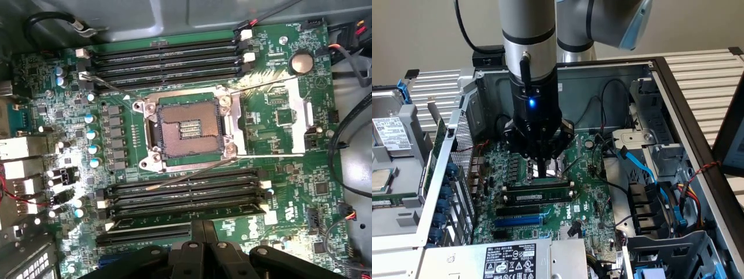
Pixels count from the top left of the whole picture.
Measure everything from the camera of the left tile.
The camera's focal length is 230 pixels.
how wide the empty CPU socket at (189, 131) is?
approximately 5.6 centimeters
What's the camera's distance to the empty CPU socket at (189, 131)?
approximately 21.8 centimeters
